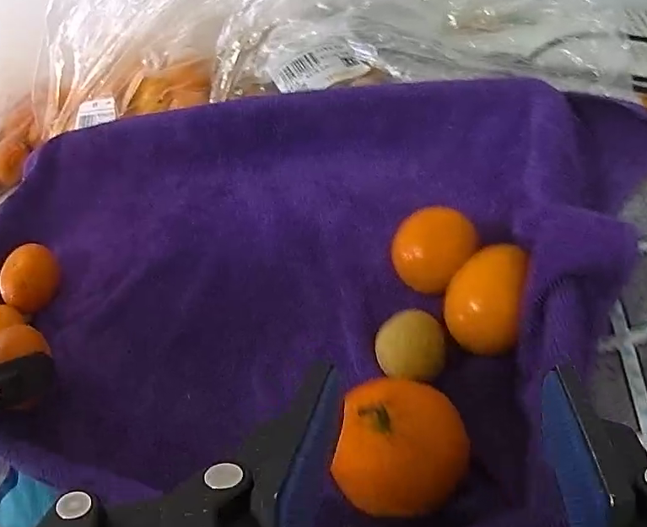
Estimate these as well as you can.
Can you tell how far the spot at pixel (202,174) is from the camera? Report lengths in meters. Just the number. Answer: 0.293
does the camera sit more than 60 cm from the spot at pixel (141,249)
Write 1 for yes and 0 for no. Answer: 0
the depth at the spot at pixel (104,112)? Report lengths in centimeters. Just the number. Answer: 33.8
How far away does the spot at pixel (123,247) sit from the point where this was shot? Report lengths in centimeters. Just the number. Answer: 27.7
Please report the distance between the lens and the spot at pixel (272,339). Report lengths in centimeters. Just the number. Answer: 20.6
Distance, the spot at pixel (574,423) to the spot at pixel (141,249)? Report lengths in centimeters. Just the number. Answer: 23.8
